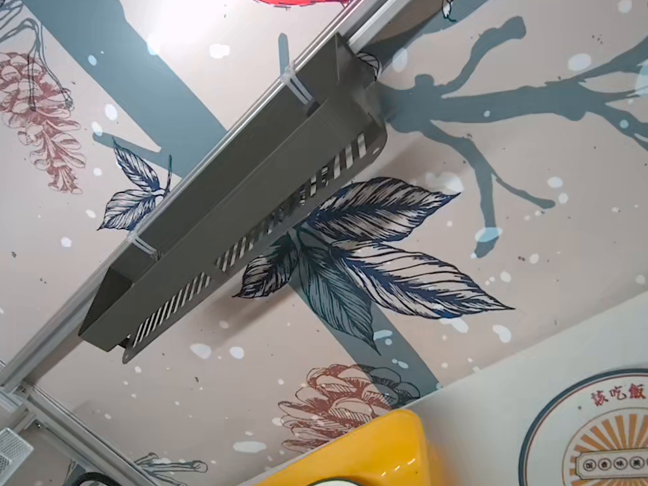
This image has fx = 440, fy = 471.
Query: Give the depth of the point at (557, 450) relative to the camera. I need it in mm.
Result: 414 millimeters
Query: The point at (183, 219) to the point at (442, 308), how far (mm)?
Result: 346 millimeters
Query: Depth reading at the point at (72, 121) (mm)?
Result: 575 millimeters
Query: Estimate how far from the lens the point at (177, 402) is. I need it in mm.
Result: 755 millimeters
Query: For this image, determine the depth of the point at (183, 219). I need it in mm.
Result: 523 millimeters
